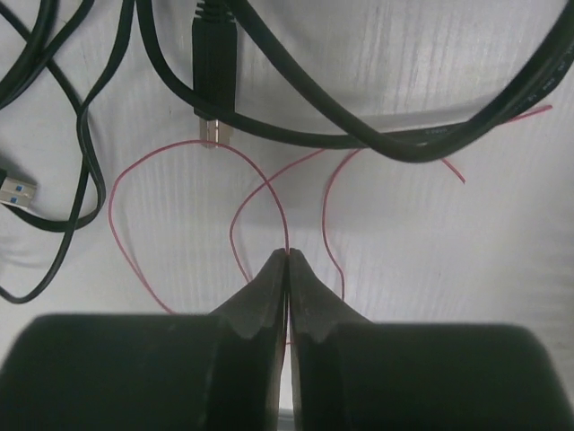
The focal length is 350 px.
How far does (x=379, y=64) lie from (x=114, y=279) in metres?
0.169

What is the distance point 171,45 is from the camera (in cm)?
13.3

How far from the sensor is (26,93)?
147 mm

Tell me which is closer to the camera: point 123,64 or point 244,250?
point 123,64

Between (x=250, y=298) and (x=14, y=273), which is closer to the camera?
(x=250, y=298)

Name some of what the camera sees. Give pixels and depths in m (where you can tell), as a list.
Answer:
- black USB plug [215, 54]: 0.124 m
- red wire [325, 202]

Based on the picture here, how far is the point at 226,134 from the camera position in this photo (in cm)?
14.5

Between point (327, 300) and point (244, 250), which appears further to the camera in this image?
point (244, 250)

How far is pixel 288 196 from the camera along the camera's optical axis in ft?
0.519

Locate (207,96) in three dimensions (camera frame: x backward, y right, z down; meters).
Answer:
(-0.130, -0.030, -0.046)

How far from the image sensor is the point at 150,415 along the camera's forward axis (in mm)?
29

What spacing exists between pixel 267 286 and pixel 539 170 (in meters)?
0.124

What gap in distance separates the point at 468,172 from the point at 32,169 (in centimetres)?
19.7

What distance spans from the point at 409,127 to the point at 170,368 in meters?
0.134

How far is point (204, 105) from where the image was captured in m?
0.128

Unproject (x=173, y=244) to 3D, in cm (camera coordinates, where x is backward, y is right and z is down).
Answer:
(-17.6, -5.8, 1.2)

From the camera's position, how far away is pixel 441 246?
6.43 inches

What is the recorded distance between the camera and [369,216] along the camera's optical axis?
0.159 m
